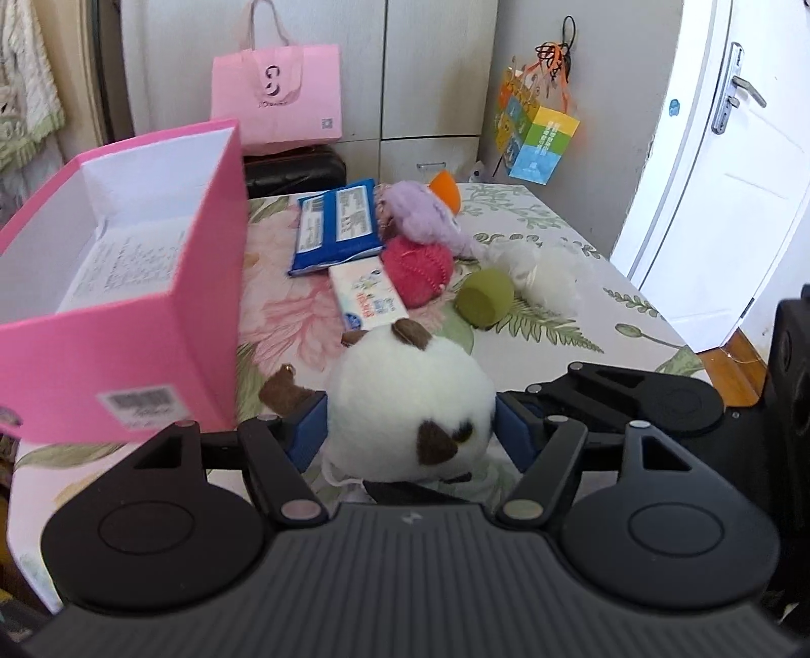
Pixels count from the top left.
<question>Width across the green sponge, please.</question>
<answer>4.0 centimetres.</answer>
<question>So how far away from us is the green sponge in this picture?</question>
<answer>26.7 centimetres.</answer>
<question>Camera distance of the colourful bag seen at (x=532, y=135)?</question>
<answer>72.7 centimetres.</answer>
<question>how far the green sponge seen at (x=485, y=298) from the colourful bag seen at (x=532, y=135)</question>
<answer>63.1 centimetres.</answer>
